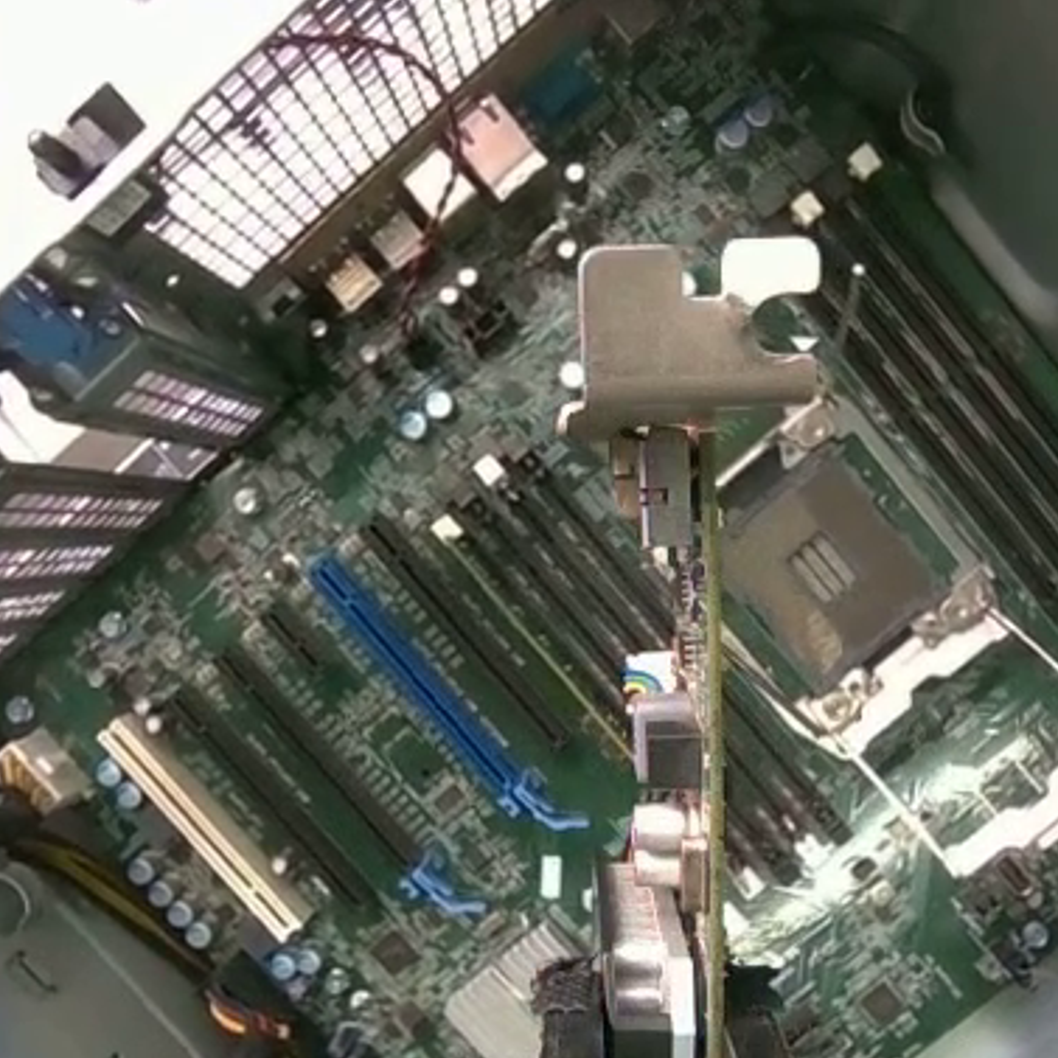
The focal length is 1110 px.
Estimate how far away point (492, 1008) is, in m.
0.35
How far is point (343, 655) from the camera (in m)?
0.34
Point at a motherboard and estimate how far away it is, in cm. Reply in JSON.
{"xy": [346, 700], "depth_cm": 34.6}
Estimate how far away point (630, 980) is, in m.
0.15
